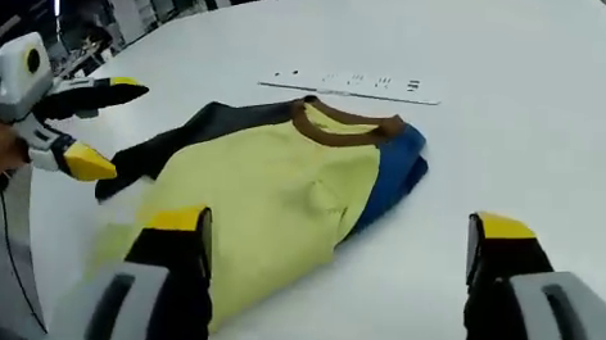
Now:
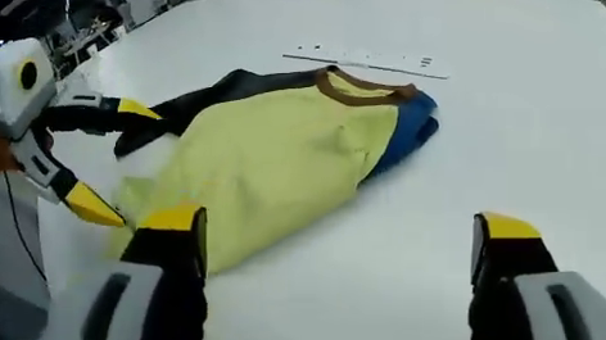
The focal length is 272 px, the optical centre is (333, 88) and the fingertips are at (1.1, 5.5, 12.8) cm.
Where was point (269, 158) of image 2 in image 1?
[241, 211]
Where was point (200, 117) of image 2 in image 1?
[174, 160]
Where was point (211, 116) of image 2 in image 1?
[184, 158]
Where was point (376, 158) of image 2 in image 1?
[355, 216]
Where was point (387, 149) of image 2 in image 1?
[367, 203]
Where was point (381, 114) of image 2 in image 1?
[361, 161]
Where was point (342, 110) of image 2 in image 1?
[318, 153]
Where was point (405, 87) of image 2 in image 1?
[389, 120]
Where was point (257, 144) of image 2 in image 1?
[229, 193]
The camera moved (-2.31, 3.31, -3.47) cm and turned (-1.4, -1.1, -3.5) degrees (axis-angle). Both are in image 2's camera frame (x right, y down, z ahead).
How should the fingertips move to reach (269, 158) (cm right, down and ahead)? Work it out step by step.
Same point in image 1: (241, 211)
Lens distortion: too large to triangulate
Depth by eye ~ 26.7 cm
Right of the camera ~ -6.5 cm
Down from the camera ~ 7.1 cm
Offset = (right, down, depth) - fingertips = (-6.5, 7.1, 26.7) - (1.1, 5.5, 12.8) = (-7.6, 1.6, 13.9) cm
Between the fingers? no
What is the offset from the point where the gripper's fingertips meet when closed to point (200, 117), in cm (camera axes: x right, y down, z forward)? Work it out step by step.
Same point in image 1: (174, 160)
Lens distortion: too large to triangulate
Depth by eye ~ 32.3 cm
Right of the camera ~ -17.3 cm
Down from the camera ~ 3.7 cm
Offset = (right, down, depth) - fingertips = (-17.3, 3.7, 32.3) - (1.1, 5.5, 12.8) = (-18.4, -1.8, 19.5) cm
Between the fingers? no
